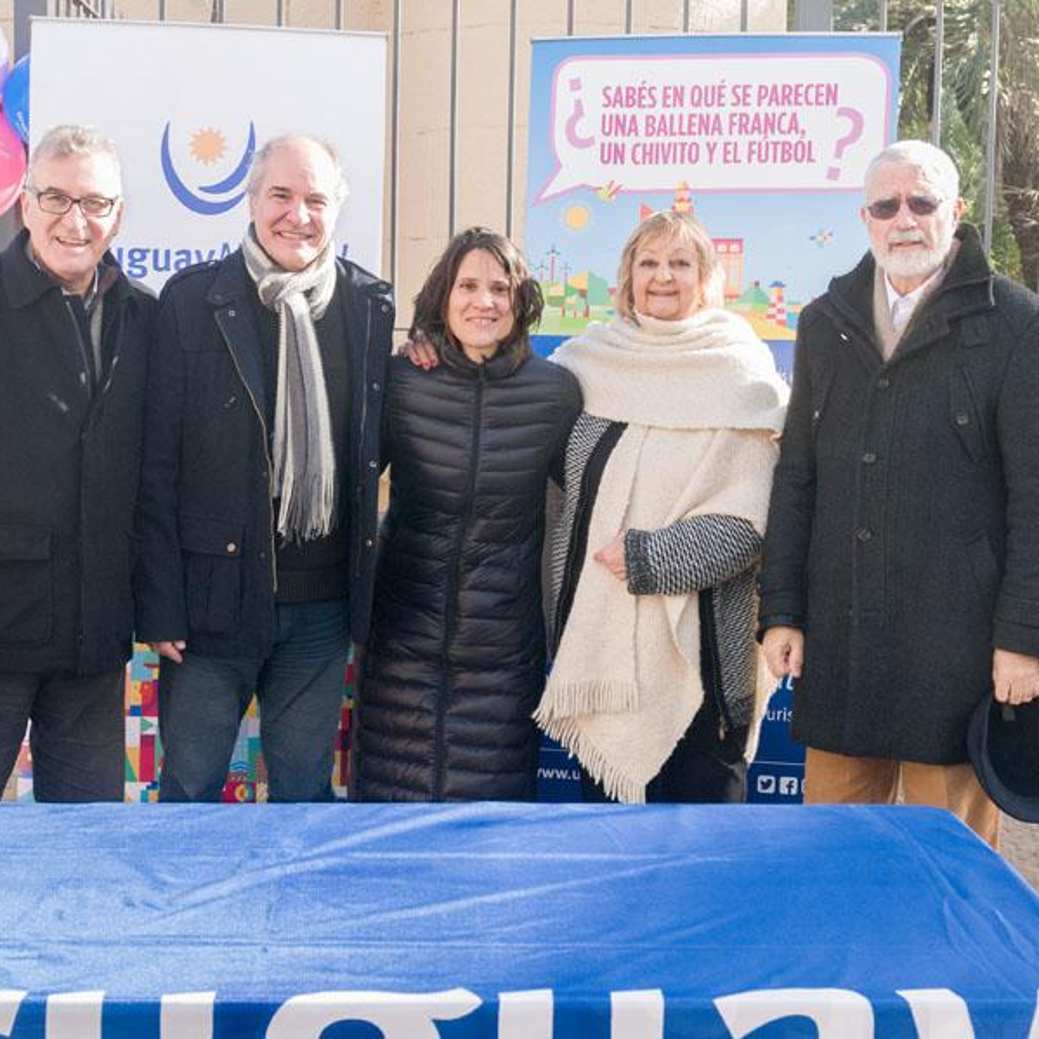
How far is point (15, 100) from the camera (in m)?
5.83
